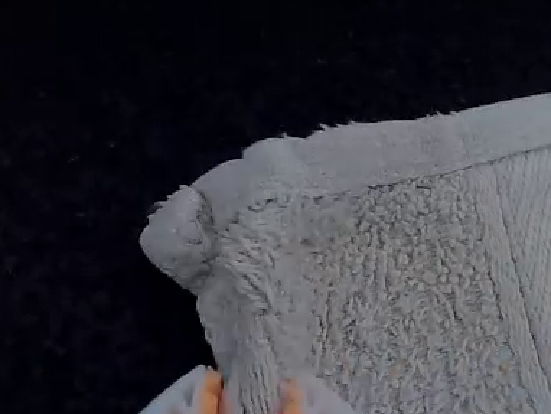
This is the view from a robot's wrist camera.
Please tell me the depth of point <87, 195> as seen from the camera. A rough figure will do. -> 124 mm.
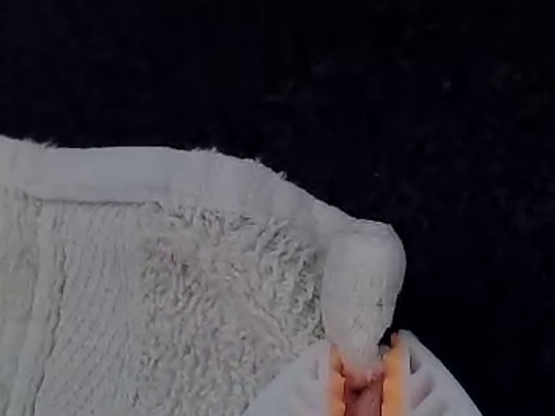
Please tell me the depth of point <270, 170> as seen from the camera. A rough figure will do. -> 149 mm.
